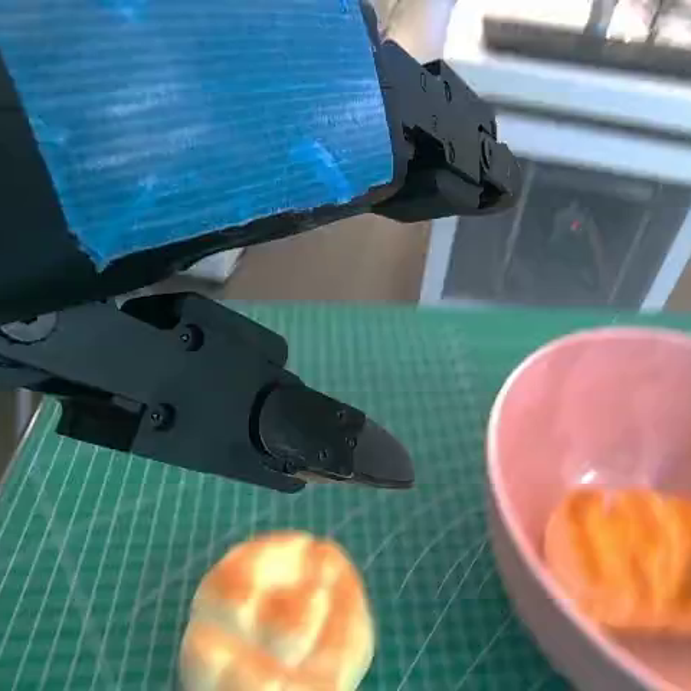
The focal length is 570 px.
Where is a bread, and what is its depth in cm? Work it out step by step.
Pixel: (670, 560)
Opposite edges: (671, 637), (677, 496)
Size in the image = √((677 - 671)² + (637 - 496)²) = 141 px
Actual size ≈ 6.0 cm
Distance = focal length × actual size / size in the image = 570 × 6.0 / 141 = 24.3 cm
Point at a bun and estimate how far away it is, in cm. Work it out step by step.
Pixel: (275, 628)
Opposite edges: (190, 611), (370, 611)
Size in the image = 370 - 190 = 180 px
Actual size ≈ 6.9 cm
Distance = focal length × actual size / size in the image = 570 × 6.9 / 180 = 21.9 cm
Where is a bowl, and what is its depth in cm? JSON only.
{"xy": [582, 419], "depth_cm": 29.9}
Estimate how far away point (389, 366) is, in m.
0.38
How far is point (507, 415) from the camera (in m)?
0.24
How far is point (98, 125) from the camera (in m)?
0.05
